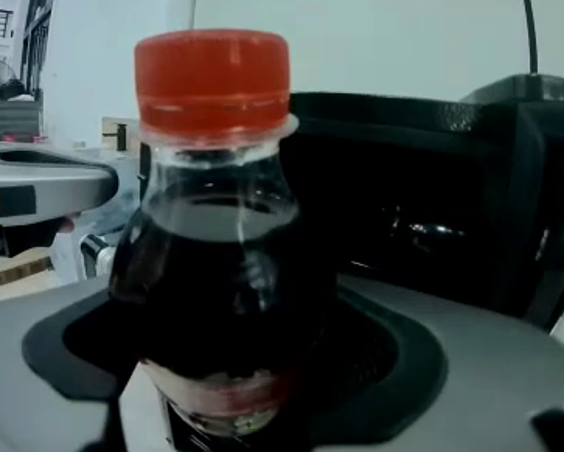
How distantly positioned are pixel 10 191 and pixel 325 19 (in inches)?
47.05

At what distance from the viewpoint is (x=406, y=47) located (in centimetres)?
75.8

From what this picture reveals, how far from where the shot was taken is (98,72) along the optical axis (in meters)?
1.158

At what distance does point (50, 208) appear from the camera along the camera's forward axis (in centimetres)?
9.7

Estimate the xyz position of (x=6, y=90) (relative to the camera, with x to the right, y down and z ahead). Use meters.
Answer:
(-5.088, -2.190, 2.012)

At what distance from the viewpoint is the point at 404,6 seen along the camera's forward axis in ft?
2.235

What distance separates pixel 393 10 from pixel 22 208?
1224 millimetres

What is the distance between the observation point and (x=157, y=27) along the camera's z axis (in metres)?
0.884

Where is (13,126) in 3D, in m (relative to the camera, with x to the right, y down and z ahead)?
(-2.196, -0.671, 1.037)

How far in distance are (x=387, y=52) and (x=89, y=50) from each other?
213.7 cm

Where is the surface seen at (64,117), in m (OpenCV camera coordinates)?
(-2.107, -0.955, 1.505)

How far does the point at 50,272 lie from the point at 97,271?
93.4 centimetres

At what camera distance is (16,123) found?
1.054 metres

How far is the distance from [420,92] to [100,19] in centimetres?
219.8

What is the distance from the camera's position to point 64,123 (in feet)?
5.006

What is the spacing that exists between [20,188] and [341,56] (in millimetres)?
1122

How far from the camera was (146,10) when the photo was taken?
2.805 ft

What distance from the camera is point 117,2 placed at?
888mm
